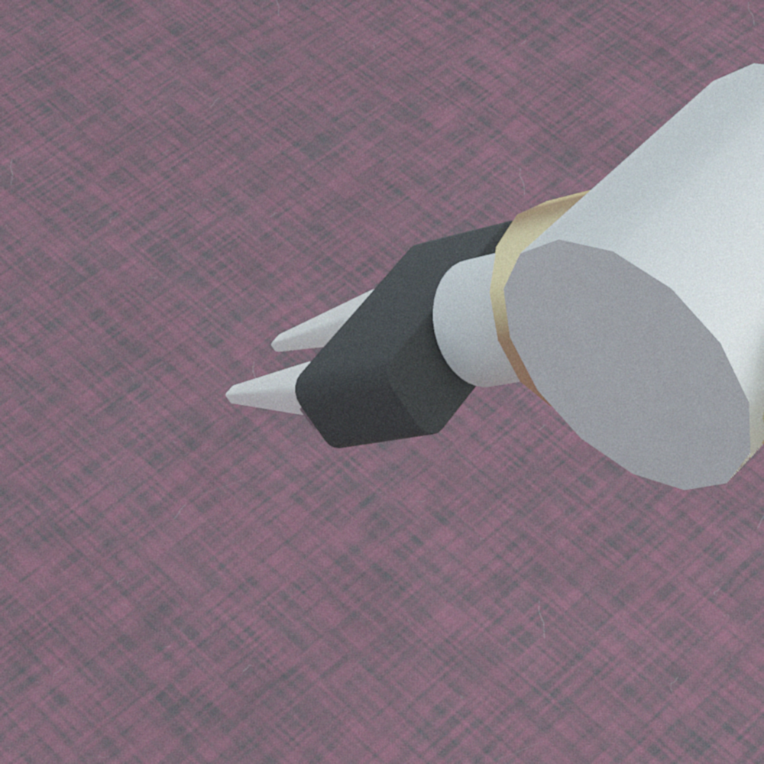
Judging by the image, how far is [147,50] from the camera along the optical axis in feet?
4.951

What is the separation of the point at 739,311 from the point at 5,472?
29.25 inches

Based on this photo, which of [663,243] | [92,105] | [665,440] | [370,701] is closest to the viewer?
[663,243]

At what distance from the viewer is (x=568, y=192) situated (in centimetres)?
142.8

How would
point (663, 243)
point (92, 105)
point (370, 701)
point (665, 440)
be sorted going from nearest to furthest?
1. point (663, 243)
2. point (665, 440)
3. point (370, 701)
4. point (92, 105)

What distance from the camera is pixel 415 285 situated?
78.1 cm

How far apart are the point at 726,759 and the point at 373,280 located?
40.9cm

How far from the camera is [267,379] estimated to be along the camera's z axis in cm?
82.4

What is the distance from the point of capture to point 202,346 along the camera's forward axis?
133.7cm

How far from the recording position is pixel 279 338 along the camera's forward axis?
0.865m

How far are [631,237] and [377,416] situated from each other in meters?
0.158

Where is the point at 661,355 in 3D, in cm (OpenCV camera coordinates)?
(8.7, -0.8, 63.6)

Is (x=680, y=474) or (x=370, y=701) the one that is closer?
(x=680, y=474)

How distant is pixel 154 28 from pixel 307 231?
0.767 ft

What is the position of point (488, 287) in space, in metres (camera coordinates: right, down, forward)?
(0.038, -0.034, 0.727)

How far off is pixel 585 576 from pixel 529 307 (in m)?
0.585

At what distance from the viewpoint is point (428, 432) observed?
2.432ft

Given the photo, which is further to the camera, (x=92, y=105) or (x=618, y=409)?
(x=92, y=105)

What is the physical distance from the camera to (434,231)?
1.403 metres

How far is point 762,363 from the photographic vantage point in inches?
24.51

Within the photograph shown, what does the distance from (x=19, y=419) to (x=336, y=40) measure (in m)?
0.405

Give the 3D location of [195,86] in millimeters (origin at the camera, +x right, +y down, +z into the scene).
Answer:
(-136, -215, 1486)
